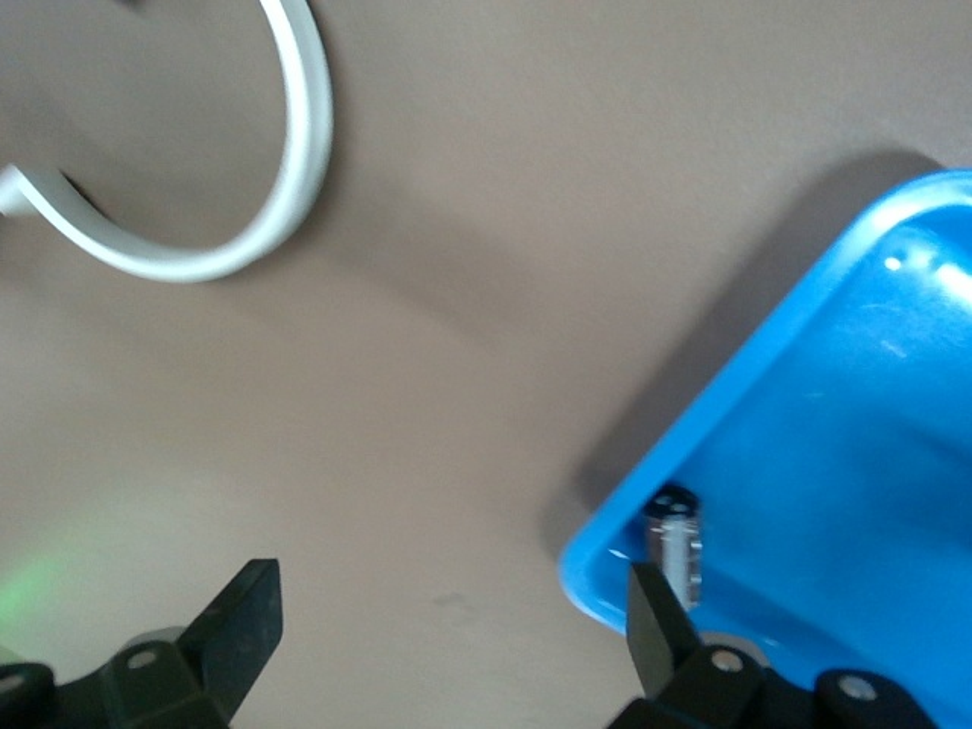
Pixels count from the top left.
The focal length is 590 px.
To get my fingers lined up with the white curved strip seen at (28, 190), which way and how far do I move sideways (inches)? Roughly 8.1 in left for the white curved strip seen at (28, 190).
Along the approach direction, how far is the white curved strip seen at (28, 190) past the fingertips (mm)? About 120 mm.
